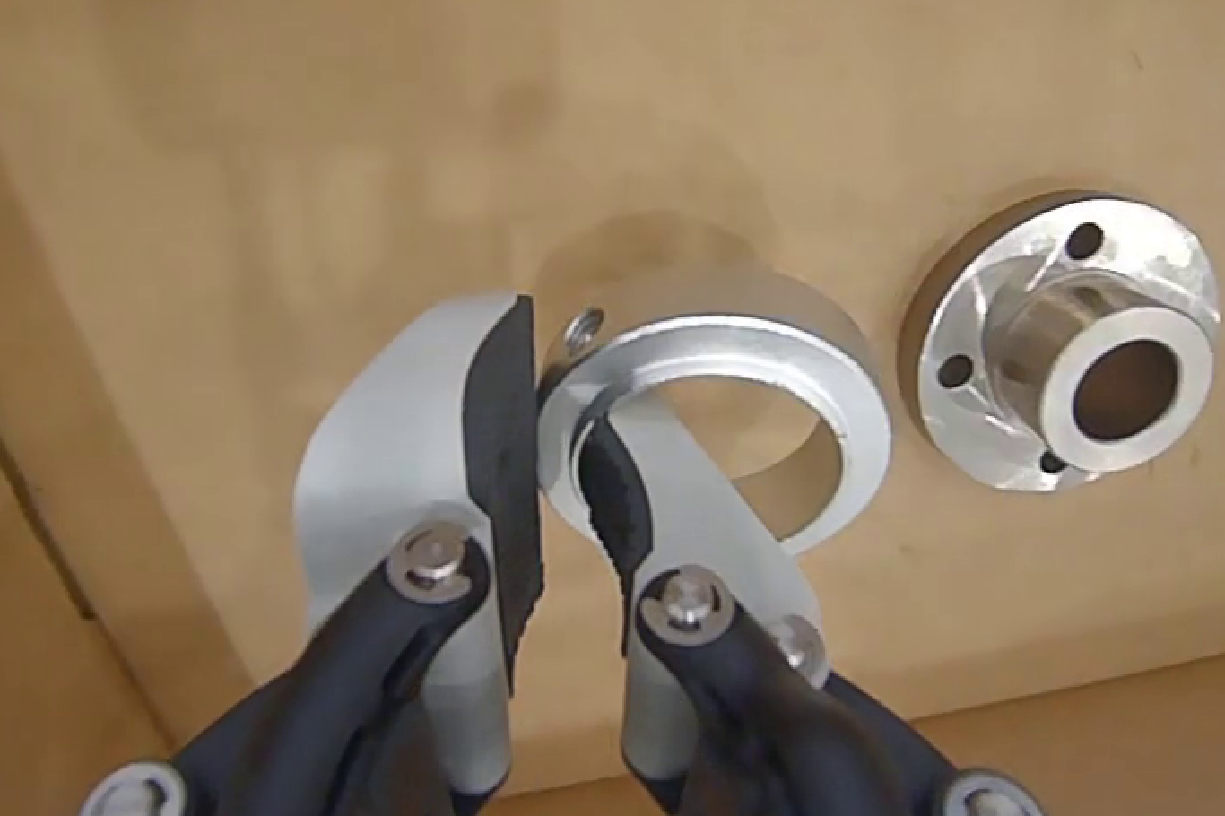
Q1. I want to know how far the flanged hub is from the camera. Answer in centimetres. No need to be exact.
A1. 15 centimeters

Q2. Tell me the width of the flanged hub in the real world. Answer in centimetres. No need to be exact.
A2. 6 centimeters

